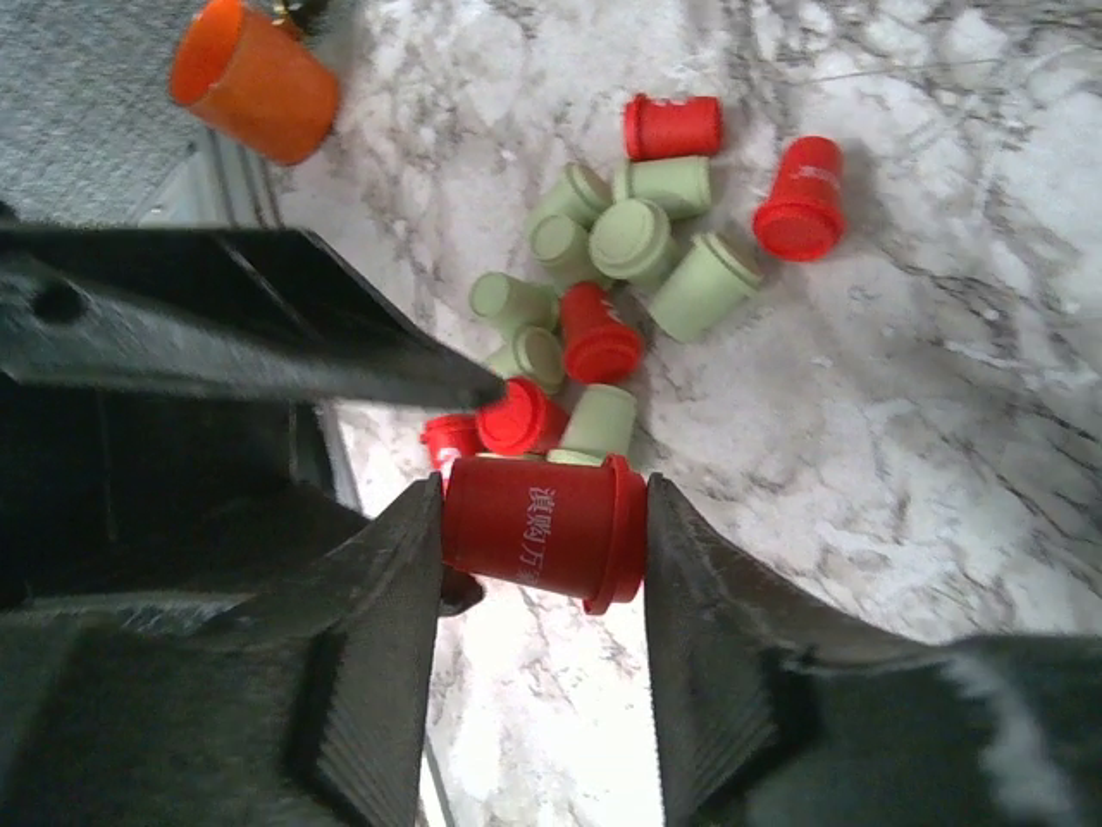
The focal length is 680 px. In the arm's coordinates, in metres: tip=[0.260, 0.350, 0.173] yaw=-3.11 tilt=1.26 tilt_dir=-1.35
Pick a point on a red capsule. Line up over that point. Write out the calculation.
Red capsule: at (534, 531)
Where the gripper would land: (528, 499)
Offset right in the image ~ 0.007 m
Offset up in the image ~ -0.008 m
Image right, in the arm's axes = (cos(yaw), sin(yaw)) = (cos(-3.11), sin(-3.11)) = (-1.000, -0.032)
Image up, in the arm's axes = (-sin(yaw), cos(yaw)) = (0.032, -1.000)
Move = offset right * image right + offset up * image up = 0.007 * (-1.000, -0.032) + (-0.008) * (0.032, -1.000) = (-0.007, 0.008) m
Goal = tip + move = (0.260, 0.350) + (-0.007, 0.008) = (0.253, 0.358) m
Length of the move = sqrt((-0.007)**2 + 0.008**2) = 0.011 m
Lined up to begin with (within 0.02 m)? 0.011 < 0.02, so yes
